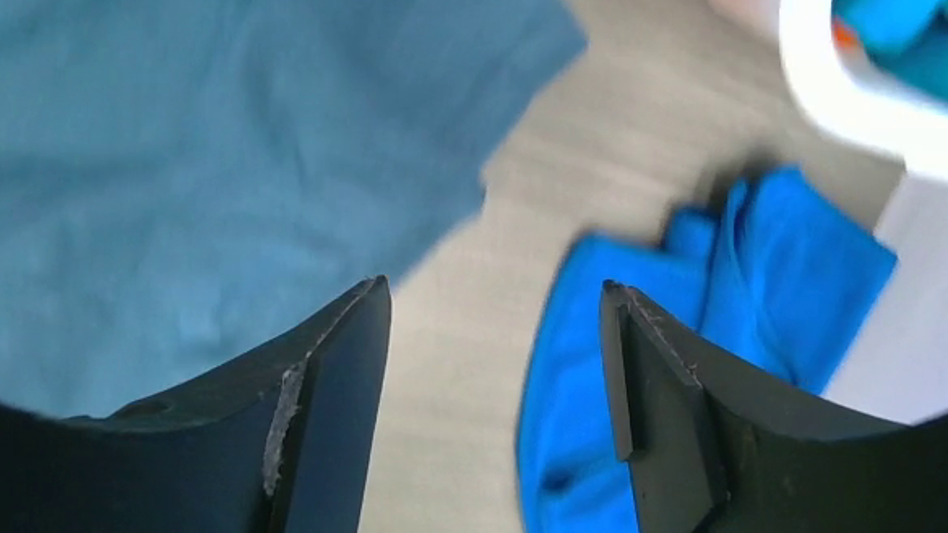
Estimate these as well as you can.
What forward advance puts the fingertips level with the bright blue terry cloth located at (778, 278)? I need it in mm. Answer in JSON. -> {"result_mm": 90}
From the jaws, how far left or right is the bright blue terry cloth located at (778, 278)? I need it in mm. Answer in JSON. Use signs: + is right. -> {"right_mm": 130}
